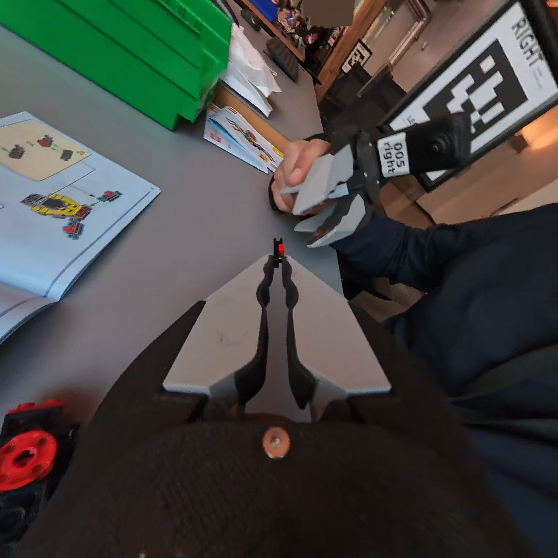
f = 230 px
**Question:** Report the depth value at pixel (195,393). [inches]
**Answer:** about 2.5 in

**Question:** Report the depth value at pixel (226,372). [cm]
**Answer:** about 6.8 cm

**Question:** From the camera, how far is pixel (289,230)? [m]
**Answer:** about 0.321 m

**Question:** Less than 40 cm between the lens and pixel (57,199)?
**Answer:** yes

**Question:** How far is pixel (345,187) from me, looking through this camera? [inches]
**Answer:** about 9.6 in

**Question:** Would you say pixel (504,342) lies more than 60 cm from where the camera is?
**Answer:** no

